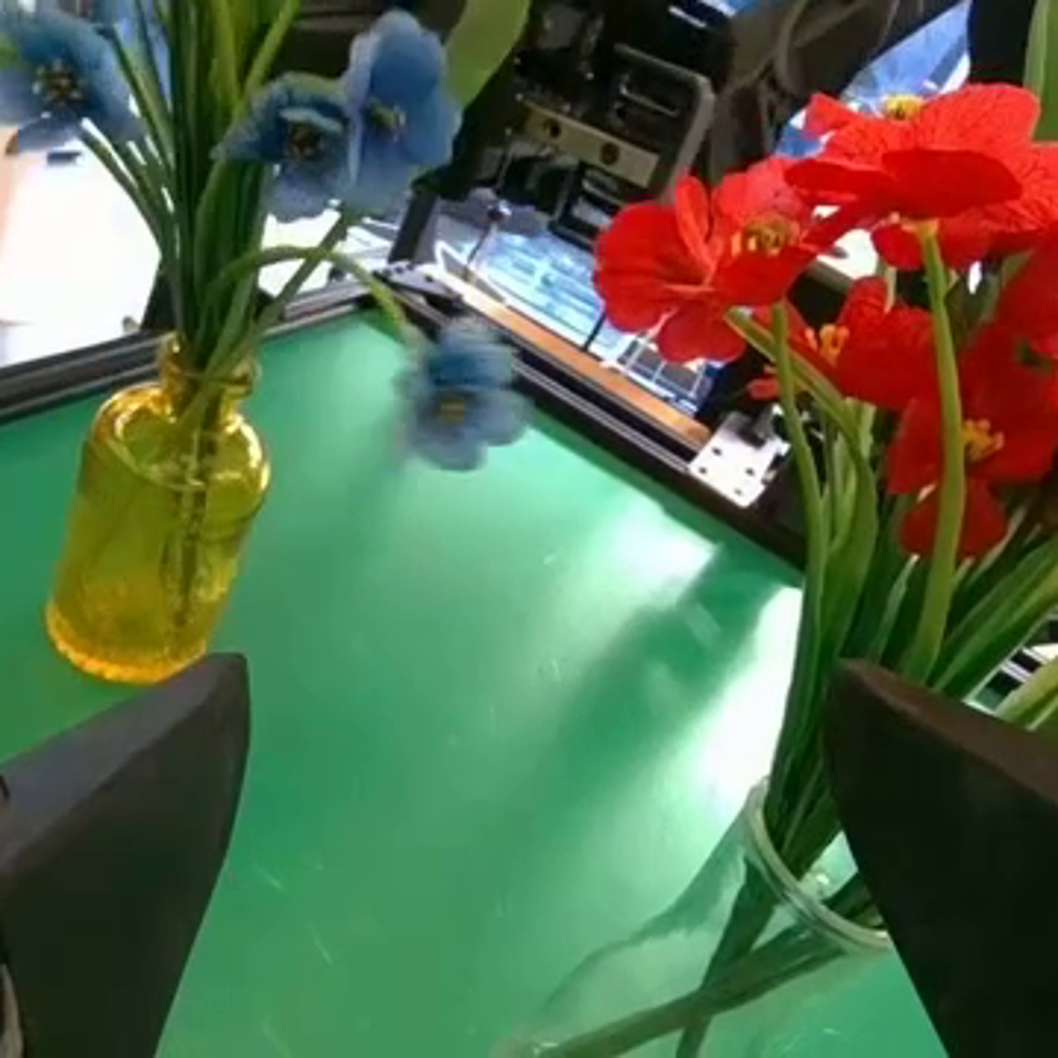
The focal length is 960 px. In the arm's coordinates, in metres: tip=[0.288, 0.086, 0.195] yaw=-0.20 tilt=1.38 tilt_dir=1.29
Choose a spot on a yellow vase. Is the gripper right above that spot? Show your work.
Yellow vase: at (154, 536)
Where the gripper would land: below the image
Offset right in the image ≈ -0.065 m
Offset up in the image ≈ 0.193 m
Image right, in the arm's axes = (cos(yaw), sin(yaw)) = (cos(-0.20), sin(-0.20)) = (0.980, -0.199)
Image up, in the arm's axes = (-sin(yaw), cos(yaw)) = (0.199, 0.980)
Move = offset right × image right + offset up × image up = -0.065 × (0.980, -0.199) + 0.193 × (0.199, 0.980) = (-0.025, 0.202) m
Goal = tip + move = (0.288, 0.086) + (-0.025, 0.202) = (0.263, 0.288) m
Distance to move = √((-0.025)² + 0.202²) = 0.204 m
Lined up (within 0.02 m)? 0.204 ≥ 0.02, so no
